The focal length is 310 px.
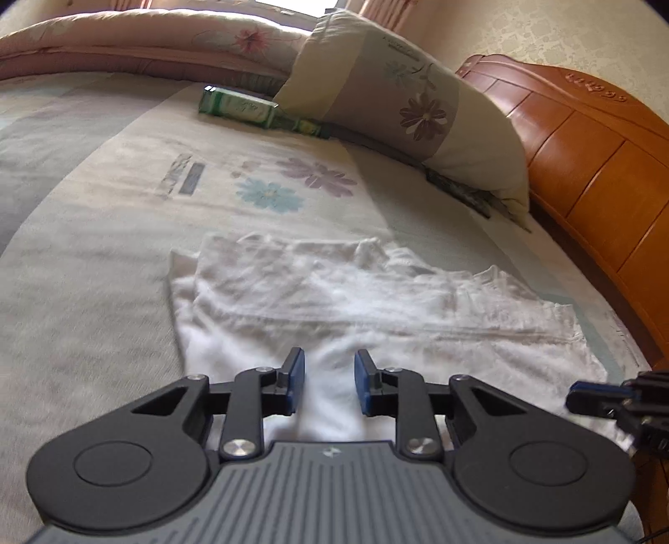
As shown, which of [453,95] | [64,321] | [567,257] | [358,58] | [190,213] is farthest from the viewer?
[567,257]

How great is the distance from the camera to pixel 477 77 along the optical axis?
1.263 metres

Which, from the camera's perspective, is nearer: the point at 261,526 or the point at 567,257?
the point at 261,526

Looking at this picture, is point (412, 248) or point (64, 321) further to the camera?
point (412, 248)

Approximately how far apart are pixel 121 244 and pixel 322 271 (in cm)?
14.9

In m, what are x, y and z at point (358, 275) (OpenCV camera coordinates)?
(0.022, -0.006, 0.251)

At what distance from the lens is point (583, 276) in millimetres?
644

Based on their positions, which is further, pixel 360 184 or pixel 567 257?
pixel 567 257

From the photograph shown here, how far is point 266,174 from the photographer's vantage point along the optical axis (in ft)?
1.134

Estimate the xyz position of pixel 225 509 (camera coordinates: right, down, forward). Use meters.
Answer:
(-0.018, 0.038, 0.040)

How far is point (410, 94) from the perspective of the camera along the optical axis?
1.744ft

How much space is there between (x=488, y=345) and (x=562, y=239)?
0.820 meters

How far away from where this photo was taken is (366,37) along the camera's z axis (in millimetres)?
507

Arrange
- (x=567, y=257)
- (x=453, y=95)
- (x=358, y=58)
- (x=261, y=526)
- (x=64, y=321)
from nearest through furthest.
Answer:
1. (x=261, y=526)
2. (x=64, y=321)
3. (x=358, y=58)
4. (x=453, y=95)
5. (x=567, y=257)

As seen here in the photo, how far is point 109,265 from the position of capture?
16.4 cm

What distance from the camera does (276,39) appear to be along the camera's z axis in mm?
576

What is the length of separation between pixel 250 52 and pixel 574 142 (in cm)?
105.9

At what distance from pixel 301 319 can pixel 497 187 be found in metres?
0.669

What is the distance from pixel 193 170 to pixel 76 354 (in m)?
0.237

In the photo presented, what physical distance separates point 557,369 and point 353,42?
662 mm

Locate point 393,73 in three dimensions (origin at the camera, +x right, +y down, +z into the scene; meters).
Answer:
(0.125, -0.419, 0.516)

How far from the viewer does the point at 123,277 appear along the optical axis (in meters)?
0.163

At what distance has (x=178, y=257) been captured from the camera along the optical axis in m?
0.182
